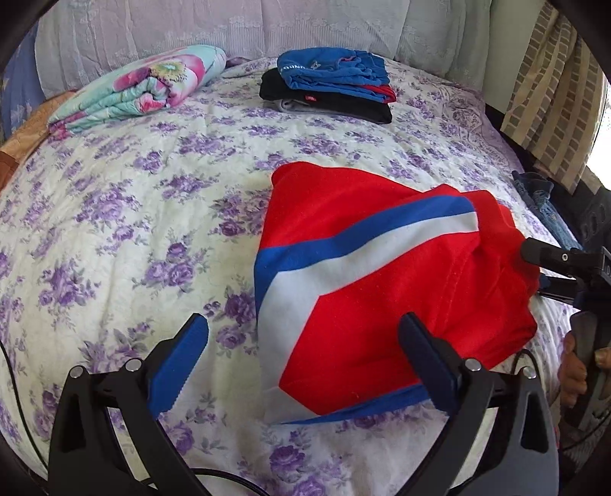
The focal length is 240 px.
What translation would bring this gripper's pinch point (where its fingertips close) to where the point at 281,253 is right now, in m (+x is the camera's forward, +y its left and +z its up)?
(0.005, 0.012, 0.033)

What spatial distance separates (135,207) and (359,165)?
0.25m

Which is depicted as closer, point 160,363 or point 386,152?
point 160,363

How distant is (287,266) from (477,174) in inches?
17.63

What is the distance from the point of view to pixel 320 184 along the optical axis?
6.41 inches

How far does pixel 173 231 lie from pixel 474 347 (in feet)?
0.75

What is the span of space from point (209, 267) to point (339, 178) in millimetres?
112

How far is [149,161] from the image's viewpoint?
0.23 meters

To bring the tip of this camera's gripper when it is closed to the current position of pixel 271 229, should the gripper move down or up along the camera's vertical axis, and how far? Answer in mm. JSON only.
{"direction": "up", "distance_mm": 48}

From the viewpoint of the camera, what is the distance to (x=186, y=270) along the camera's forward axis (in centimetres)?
15.0

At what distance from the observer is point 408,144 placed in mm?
366

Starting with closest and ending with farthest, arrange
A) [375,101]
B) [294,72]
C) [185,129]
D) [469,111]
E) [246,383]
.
1. [246,383]
2. [185,129]
3. [294,72]
4. [375,101]
5. [469,111]

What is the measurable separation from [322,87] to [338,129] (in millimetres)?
96

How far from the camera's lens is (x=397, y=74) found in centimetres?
55.7

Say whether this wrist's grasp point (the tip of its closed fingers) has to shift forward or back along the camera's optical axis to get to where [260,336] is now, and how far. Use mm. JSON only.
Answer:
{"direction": "back", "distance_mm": 23}

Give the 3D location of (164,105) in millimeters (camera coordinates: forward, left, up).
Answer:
(342, 278, 290)

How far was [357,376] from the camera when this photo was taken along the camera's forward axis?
0.10 metres

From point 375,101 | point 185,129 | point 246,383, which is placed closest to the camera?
point 246,383

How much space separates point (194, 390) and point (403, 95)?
2.616ft

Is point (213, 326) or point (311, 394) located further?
point (213, 326)

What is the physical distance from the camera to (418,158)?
33.2cm

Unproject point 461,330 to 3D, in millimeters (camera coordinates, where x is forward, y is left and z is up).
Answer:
(106, -90, -46)

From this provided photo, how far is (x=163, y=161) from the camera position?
231mm

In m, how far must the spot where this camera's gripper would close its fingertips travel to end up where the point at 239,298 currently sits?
0.04

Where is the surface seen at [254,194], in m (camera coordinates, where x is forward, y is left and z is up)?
(0.213, 0.045, 0.053)

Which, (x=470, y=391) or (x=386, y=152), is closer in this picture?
(x=470, y=391)

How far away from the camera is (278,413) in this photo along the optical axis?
8.9 cm
